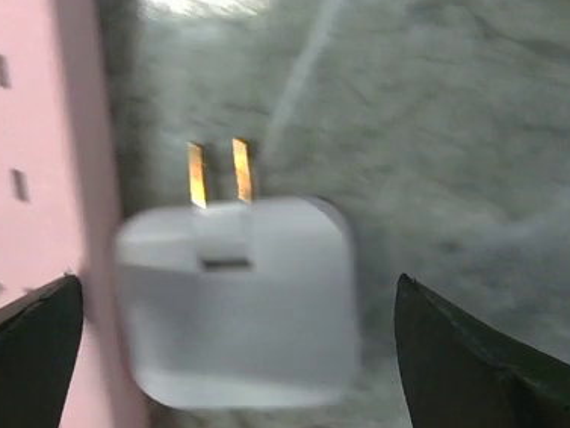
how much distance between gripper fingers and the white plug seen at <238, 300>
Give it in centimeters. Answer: Around 0.7 cm
